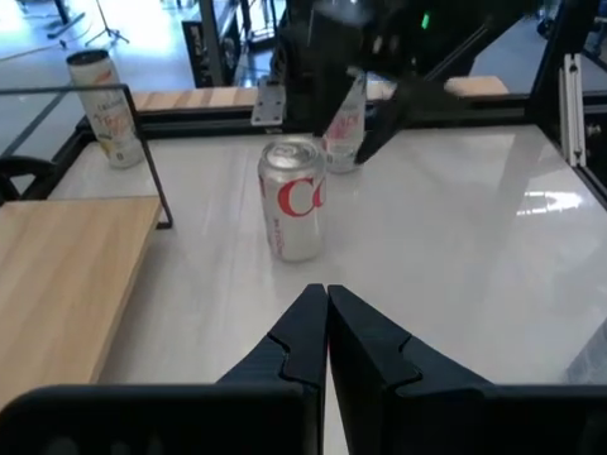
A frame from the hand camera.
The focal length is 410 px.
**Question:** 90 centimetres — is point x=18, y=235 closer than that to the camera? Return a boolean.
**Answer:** True

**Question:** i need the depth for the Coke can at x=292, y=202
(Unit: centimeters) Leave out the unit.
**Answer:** 38.3

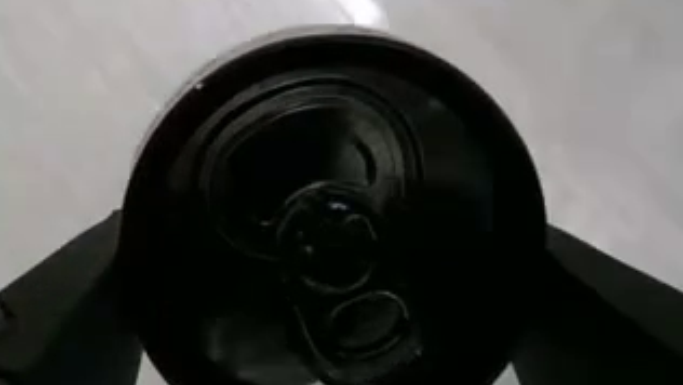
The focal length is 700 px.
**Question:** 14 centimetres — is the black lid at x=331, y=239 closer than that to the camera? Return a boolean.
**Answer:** True

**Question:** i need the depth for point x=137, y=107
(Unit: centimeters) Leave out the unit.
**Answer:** 24.5

